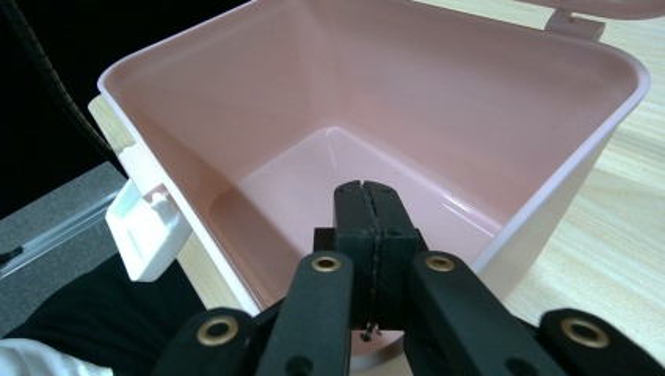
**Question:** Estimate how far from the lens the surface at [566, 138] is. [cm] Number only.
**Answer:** 15.4

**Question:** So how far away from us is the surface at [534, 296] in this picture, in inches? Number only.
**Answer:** 7.7

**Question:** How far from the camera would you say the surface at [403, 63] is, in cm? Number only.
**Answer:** 21.3

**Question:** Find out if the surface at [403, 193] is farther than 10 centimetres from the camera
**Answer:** yep

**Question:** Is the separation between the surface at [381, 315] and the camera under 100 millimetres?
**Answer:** yep

